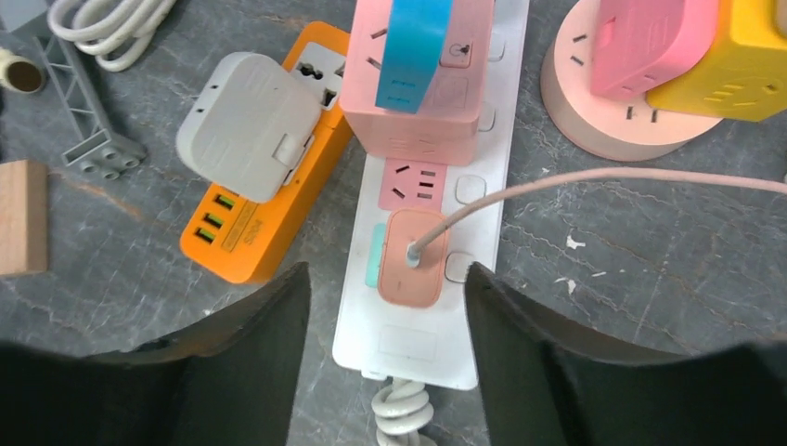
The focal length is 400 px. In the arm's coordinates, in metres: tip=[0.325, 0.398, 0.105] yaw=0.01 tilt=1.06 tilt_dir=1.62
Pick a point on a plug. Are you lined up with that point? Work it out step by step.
Plug: at (408, 285)
Going straight down, the gripper lands at: (391, 272)
Error right in the picture ≈ 0.007 m
Error up in the picture ≈ -0.005 m
Picture right, in the arm's axes = (cos(yaw), sin(yaw)) = (cos(0.01), sin(0.01)) = (1.000, 0.010)
Picture up, in the arm's axes = (-sin(yaw), cos(yaw)) = (-0.010, 1.000)
Move = error right × picture right + error up × picture up = 0.007 × (1.000, 0.010) + (-0.005) × (-0.010, 1.000) = (0.007, -0.005) m
Target = tip + move = (0.325, 0.398) + (0.007, -0.005) = (0.332, 0.393) m
Distance to move = √(0.007² + (-0.005)²) = 0.009 m
Lined up (within 0.02 m)? 0.009 < 0.02, so yes
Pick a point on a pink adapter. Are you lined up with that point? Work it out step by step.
Pink adapter: at (654, 37)
Going straight down, the gripper lands at: (391, 272)
Error right in the picture ≈ 0.116 m
Error up in the picture ≈ 0.100 m
Picture right, in the arm's axes = (cos(yaw), sin(yaw)) = (cos(0.01), sin(0.01)) = (1.000, 0.010)
Picture up, in the arm's axes = (-sin(yaw), cos(yaw)) = (-0.010, 1.000)
Move = error right × picture right + error up × picture up = 0.116 × (1.000, 0.010) + 0.100 × (-0.010, 1.000) = (0.115, 0.101) m
Target = tip + move = (0.325, 0.398) + (0.115, 0.101) = (0.440, 0.499) m
Distance to move = √(0.115² + 0.101²) = 0.153 m
Lined up (within 0.02 m)? 0.153 ≥ 0.02, so no
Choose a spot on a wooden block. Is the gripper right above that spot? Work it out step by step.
Wooden block: at (23, 174)
Going straight down, the gripper lands at: (391, 272)
Error right in the picture ≈ -0.249 m
Error up in the picture ≈ 0.070 m
Picture right, in the arm's axes = (cos(yaw), sin(yaw)) = (cos(0.01), sin(0.01)) = (1.000, 0.010)
Picture up, in the arm's axes = (-sin(yaw), cos(yaw)) = (-0.010, 1.000)
Move = error right × picture right + error up × picture up = -0.249 × (1.000, 0.010) + 0.070 × (-0.010, 1.000) = (-0.250, 0.068) m
Target = tip + move = (0.325, 0.398) + (-0.250, 0.068) = (0.075, 0.466) m
Distance to move = √((-0.250)² + 0.068²) = 0.259 m
Lined up (within 0.02 m)? 0.259 ≥ 0.02, so no
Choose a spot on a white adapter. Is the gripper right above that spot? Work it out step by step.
White adapter: at (250, 123)
Going straight down, the gripper lands at: (391, 272)
Error right in the picture ≈ -0.069 m
Error up in the picture ≈ 0.073 m
Picture right, in the arm's axes = (cos(yaw), sin(yaw)) = (cos(0.01), sin(0.01)) = (1.000, 0.010)
Picture up, in the arm's axes = (-sin(yaw), cos(yaw)) = (-0.010, 1.000)
Move = error right × picture right + error up × picture up = -0.069 × (1.000, 0.010) + 0.073 × (-0.010, 1.000) = (-0.070, 0.072) m
Target = tip + move = (0.325, 0.398) + (-0.070, 0.072) = (0.255, 0.470) m
Distance to move = √((-0.070)² + 0.072²) = 0.100 m
Lined up (within 0.02 m)? 0.100 ≥ 0.02, so no
